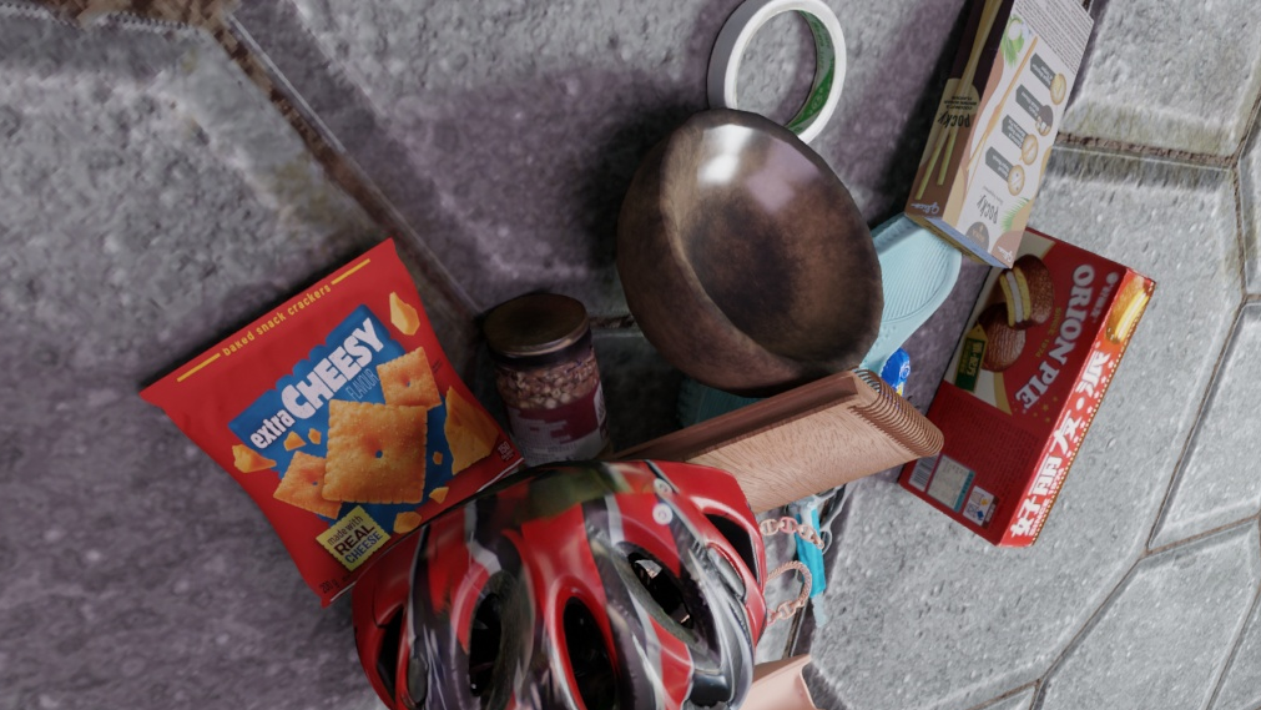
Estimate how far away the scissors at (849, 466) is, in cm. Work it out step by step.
Edges: (916, 409), (795, 557)
Physical size across the line of sight ≈ 15.2 cm
Size in pixels = √((916 − 795)² + (557 − 409)²) = 191 px
Focal length ≈ 1140 px
Distance from the camera = focal length × physical size / size in pixels = 1140 × 15.2 / 191 = 90.7 cm
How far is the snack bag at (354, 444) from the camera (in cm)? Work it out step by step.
Edges: (145, 399), (393, 243)
Physical size across the line of sight ≈ 14.6 cm
Size in pixels = √((393 − 145)² + (399 − 243)²) = 293 px
Distance from the camera = focal length × physical size / size in pixels = 1140 × 14.6 / 293 = 56.8 cm
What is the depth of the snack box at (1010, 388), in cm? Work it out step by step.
Edges: (1087, 251), (960, 523)
Physical size across the line of sight ≈ 24.1 cm
Size in pixels = √((1087 − 960)² + (523 − 251)²) = 300 px
Distance from the camera = focal length × physical size / size in pixels = 1140 × 24.1 / 300 = 91.6 cm
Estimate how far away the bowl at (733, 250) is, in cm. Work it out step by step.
Edges: (747, 111), (747, 395)
Physical size across the line of sight ≈ 15.9 cm
Size in pixels = 395 − 111 = 284 px
Distance from the camera = focal length × physical size / size in pixels = 1140 × 15.9 / 284 = 63.8 cm
